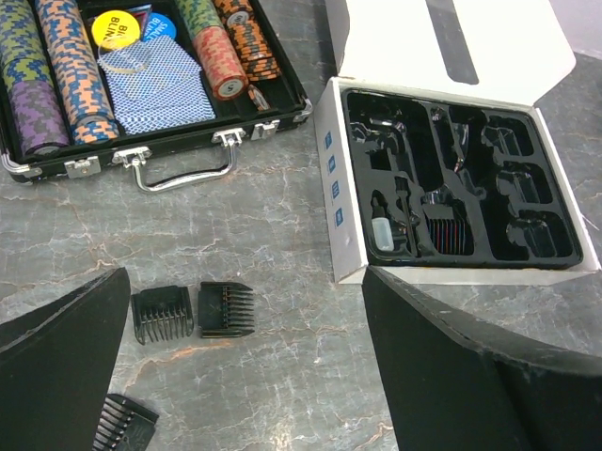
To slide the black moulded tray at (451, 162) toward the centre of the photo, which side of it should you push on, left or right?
Right
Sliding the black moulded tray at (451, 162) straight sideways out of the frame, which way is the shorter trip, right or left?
Right
